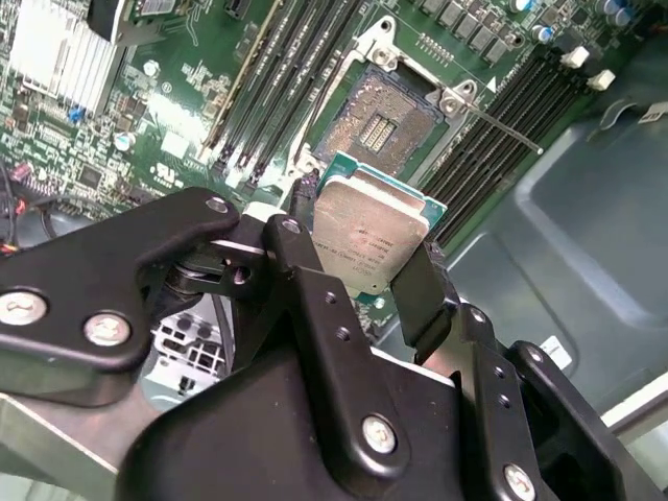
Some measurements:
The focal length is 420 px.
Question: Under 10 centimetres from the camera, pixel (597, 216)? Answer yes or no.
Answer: no

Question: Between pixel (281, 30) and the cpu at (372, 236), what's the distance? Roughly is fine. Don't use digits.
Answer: thirteen centimetres

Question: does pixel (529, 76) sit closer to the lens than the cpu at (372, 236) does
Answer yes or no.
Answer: no

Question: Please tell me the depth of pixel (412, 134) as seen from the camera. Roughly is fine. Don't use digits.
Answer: twenty-three centimetres

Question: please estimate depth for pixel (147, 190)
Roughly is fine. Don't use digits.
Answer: twenty-five centimetres

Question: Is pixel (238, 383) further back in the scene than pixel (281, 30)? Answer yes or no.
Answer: no

